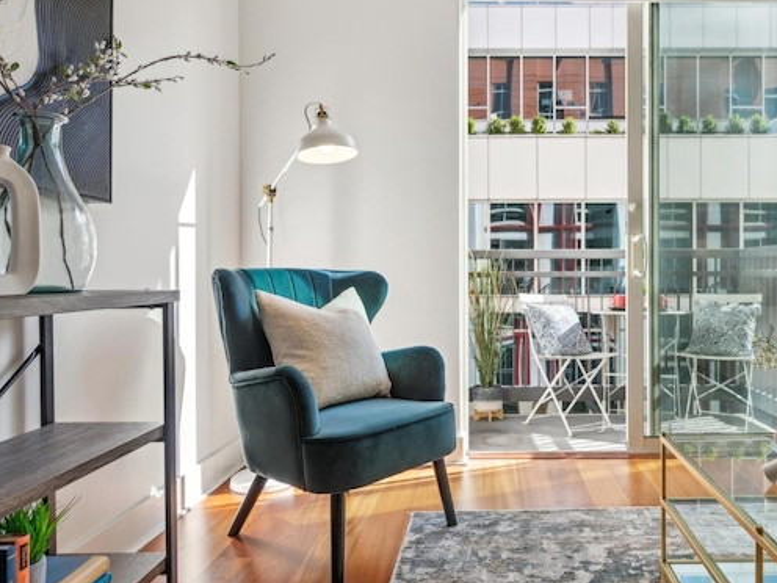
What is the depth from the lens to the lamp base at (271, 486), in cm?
280.6
